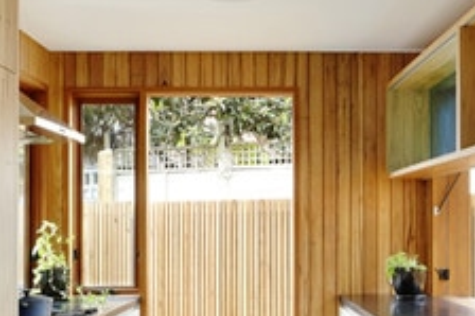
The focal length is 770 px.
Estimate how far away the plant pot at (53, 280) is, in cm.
431.2
